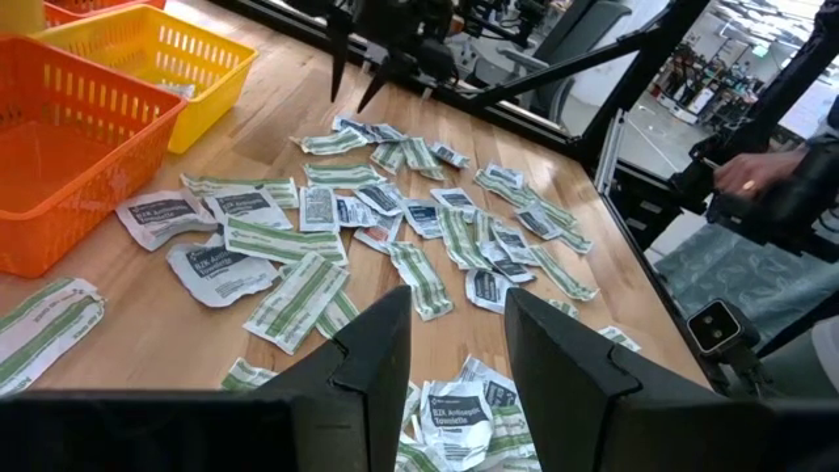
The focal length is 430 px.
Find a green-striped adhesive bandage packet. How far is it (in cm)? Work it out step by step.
Position in the image: (281, 321)
Endpoints: (278, 287), (318, 317)
Size in pixels = √((318 − 278)² + (317 − 287)²) = 50 px
Real size ≈ 3.4 cm
Distance from the camera = focal length × real size ÷ size in pixels = 430 × 3.4 ÷ 50 = 29.2 cm
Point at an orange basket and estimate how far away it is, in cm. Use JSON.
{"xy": [85, 118], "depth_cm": 30.9}
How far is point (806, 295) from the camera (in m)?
2.016
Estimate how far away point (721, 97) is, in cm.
408.5
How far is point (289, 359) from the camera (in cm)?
25.0
